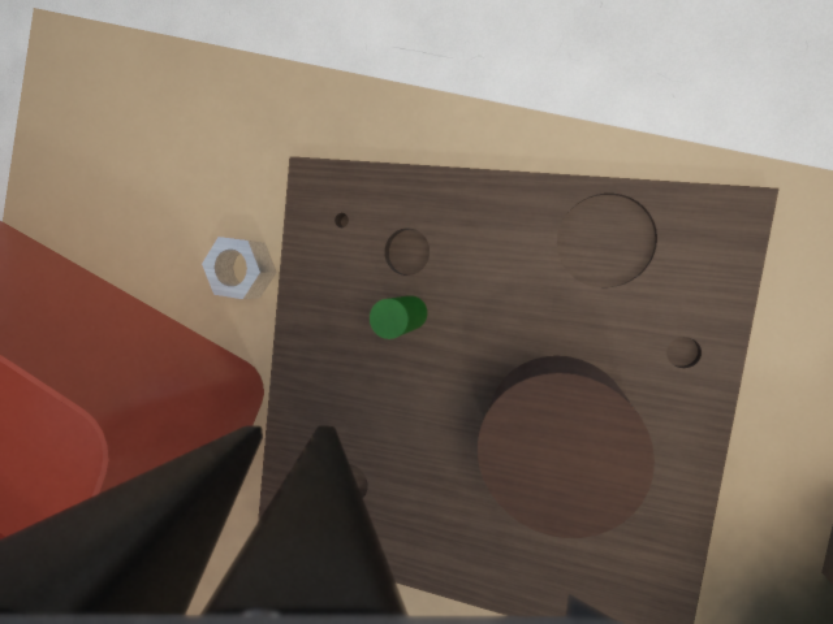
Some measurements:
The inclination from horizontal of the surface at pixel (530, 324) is 0°.
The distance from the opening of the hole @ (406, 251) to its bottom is 0.2 in.
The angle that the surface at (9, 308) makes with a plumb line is 0°.
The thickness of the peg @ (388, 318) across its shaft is 0.6 in.
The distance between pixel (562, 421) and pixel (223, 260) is 6.3 in.
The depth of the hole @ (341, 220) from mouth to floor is 0.3 in.
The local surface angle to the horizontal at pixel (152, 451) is 90°.
